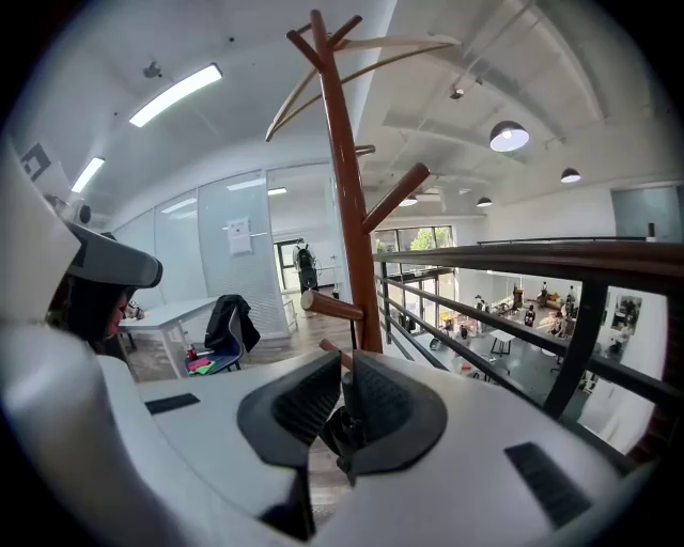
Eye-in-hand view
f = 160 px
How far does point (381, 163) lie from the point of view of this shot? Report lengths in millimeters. ~3499 millimeters
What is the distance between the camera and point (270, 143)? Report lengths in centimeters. ~181.4 centimeters
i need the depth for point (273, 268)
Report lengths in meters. ~2.025 meters
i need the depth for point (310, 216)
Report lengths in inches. ~158.0 inches
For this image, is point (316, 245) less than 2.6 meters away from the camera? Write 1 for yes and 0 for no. 0
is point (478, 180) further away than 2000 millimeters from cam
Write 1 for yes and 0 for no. 1
